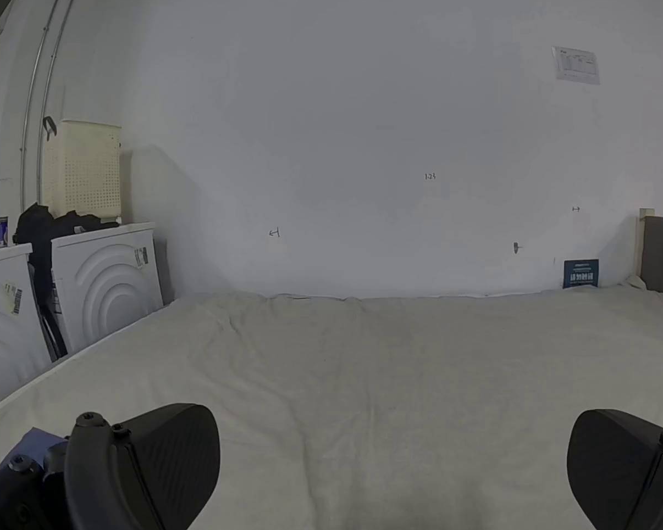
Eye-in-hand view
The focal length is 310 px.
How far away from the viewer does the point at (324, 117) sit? 116.5 cm.
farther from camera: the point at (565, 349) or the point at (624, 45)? The point at (624, 45).
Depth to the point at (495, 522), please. 24.7 cm.
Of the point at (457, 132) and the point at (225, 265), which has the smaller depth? The point at (457, 132).
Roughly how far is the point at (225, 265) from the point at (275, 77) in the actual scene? 84.9 cm.
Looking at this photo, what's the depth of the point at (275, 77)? 118.3 cm.
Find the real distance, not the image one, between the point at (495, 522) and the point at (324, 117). 129.6 cm.
